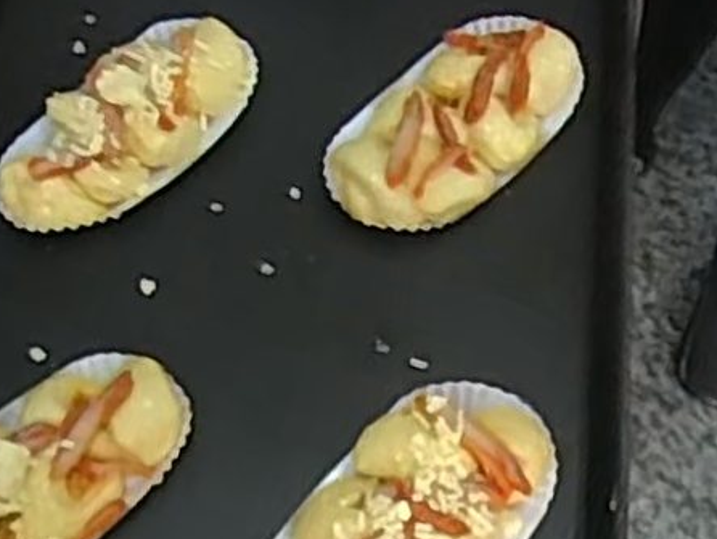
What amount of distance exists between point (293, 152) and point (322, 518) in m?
0.245

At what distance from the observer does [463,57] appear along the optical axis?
68.9 centimetres

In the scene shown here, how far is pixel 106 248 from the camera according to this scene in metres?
0.632

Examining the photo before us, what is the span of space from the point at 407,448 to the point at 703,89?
1.416 meters

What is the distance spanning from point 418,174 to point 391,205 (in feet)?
0.080

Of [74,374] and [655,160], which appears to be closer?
[74,374]

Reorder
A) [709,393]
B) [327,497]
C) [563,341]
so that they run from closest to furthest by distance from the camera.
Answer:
[327,497] < [563,341] < [709,393]

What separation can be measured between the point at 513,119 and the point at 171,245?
0.694 feet

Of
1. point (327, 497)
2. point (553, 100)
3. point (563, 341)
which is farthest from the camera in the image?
point (553, 100)

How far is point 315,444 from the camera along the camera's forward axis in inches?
24.21

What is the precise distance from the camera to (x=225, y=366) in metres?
0.625

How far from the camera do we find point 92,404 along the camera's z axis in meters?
0.552

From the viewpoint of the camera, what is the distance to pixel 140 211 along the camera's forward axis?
648mm

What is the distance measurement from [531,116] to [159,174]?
0.221m

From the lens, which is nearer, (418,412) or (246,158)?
(418,412)

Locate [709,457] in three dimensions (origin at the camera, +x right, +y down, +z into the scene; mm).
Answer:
(451, 243, 1486)

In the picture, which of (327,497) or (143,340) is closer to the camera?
(327,497)

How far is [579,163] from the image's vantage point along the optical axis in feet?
2.225

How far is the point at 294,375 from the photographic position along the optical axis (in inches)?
24.58

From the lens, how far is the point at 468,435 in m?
0.553

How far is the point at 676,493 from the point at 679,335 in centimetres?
23.3

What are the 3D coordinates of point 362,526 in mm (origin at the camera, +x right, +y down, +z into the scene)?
(2, 119, 521)

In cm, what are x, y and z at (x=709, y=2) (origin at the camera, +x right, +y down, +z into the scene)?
(56.7, -43.1, 191.1)
